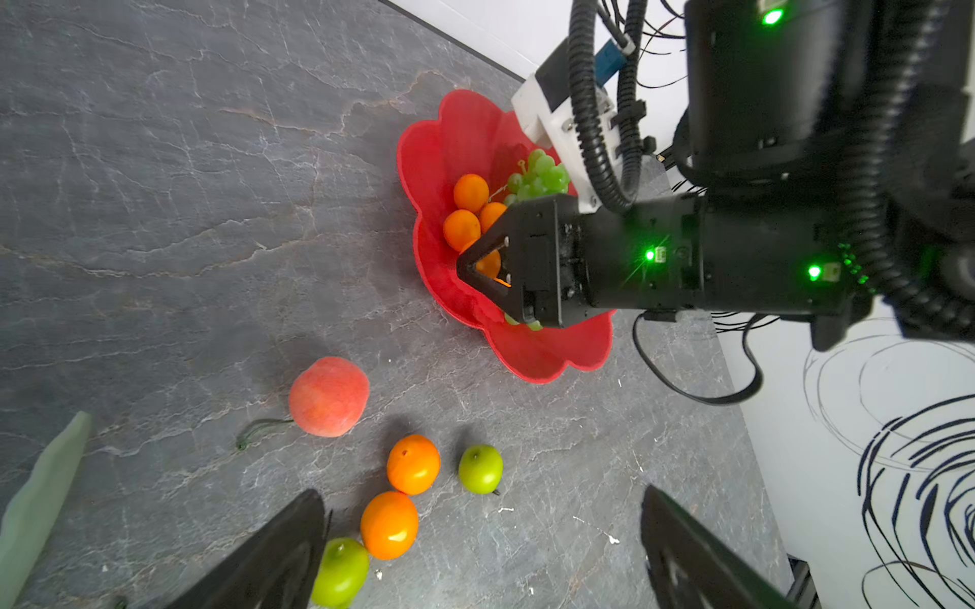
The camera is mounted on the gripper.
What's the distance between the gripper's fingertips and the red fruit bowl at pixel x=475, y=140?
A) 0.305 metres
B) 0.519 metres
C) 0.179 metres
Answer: A) 0.305 metres
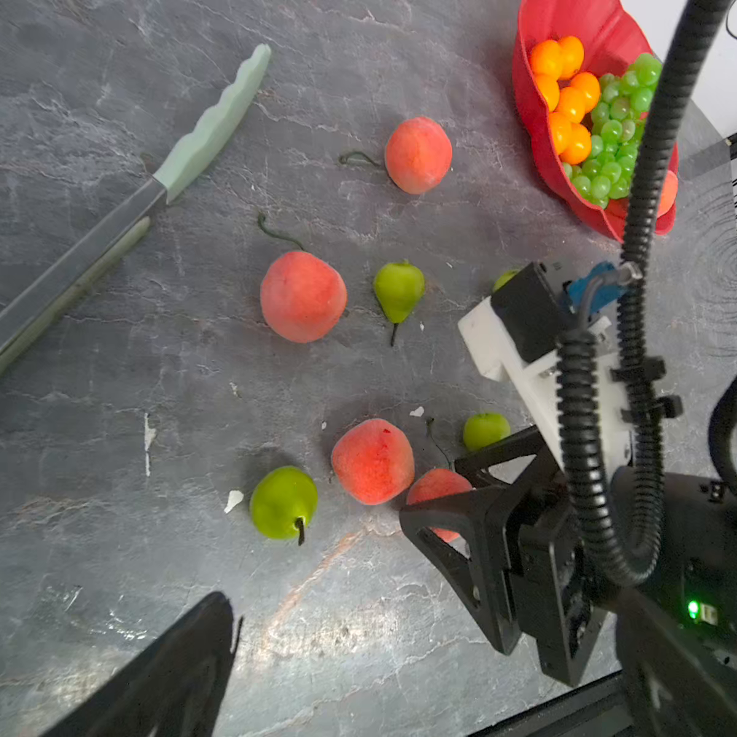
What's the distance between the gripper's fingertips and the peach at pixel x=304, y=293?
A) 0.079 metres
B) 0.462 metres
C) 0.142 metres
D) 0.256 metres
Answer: C) 0.142 metres
